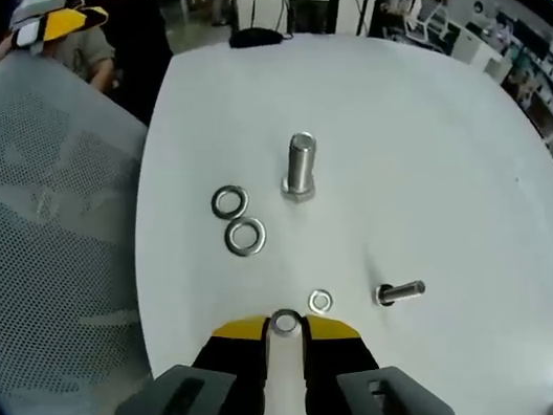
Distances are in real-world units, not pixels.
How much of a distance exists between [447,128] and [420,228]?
8.44 inches

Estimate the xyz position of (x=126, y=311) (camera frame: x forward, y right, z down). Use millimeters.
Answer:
(184, -166, 112)

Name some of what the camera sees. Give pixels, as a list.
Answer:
- small steel washer [286, 323]

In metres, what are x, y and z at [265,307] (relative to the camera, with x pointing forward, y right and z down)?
(0.162, -0.009, 0.078)

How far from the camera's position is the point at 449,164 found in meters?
0.229

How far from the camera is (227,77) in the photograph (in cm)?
31.4

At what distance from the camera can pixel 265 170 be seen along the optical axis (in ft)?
0.726

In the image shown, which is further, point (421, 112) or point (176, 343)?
point (421, 112)

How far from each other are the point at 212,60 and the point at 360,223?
400 millimetres

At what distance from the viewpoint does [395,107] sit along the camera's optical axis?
27.7cm

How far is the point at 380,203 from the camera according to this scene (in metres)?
0.202

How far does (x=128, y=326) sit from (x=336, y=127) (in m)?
0.332

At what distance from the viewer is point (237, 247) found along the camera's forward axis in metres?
0.184

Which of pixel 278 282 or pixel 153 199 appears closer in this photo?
pixel 278 282

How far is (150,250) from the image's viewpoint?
18.5cm

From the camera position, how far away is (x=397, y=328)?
14.8 centimetres

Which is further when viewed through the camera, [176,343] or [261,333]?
[176,343]

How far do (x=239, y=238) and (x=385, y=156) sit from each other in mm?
184
